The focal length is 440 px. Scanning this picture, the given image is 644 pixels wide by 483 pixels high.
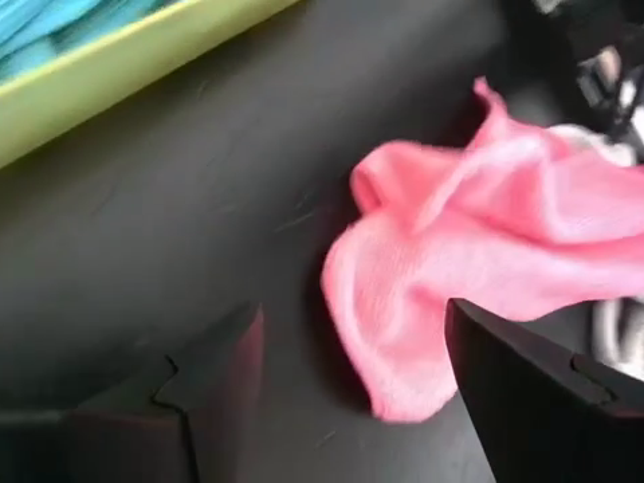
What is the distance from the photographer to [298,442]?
0.592 feet

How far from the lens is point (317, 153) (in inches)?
8.52

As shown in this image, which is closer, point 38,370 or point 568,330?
point 38,370

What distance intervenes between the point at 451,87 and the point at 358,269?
0.565ft

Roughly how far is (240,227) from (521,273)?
138 millimetres

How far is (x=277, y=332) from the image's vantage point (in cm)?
18.4

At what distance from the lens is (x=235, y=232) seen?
0.182 meters

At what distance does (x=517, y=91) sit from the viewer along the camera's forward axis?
13.61 inches

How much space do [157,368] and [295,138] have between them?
0.519ft

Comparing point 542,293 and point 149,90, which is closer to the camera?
point 149,90

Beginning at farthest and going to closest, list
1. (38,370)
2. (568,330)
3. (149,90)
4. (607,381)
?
1. (568,330)
2. (149,90)
3. (38,370)
4. (607,381)

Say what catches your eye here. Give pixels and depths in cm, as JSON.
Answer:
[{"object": "pink towel", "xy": [502, 255], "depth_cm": 21.0}]

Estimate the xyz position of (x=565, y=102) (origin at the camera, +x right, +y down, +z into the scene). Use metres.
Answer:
(0.211, -0.120, 0.377)

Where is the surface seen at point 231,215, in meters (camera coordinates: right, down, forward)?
(-0.038, -0.011, 0.182)

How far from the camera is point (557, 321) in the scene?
1.033ft

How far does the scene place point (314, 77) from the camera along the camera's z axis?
0.744 feet

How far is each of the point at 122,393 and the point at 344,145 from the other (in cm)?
18.6

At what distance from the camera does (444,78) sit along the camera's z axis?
294 mm
